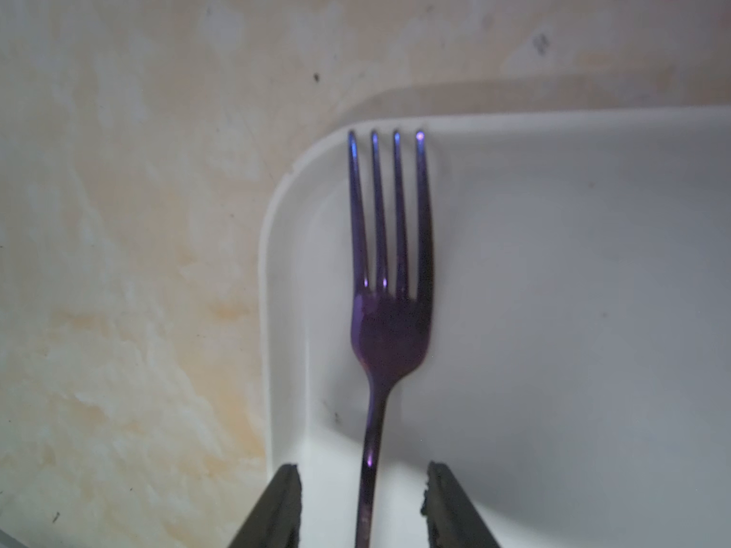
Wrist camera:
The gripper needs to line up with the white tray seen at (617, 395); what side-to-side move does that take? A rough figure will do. right by 52 mm
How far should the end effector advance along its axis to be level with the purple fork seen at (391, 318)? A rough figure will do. 11 mm
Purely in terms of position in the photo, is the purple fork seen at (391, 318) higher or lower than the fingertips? higher
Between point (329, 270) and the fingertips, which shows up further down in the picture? the fingertips
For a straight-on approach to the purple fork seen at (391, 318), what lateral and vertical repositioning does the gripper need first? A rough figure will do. right by 1 mm, then up by 40 mm
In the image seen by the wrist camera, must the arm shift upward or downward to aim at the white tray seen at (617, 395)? up
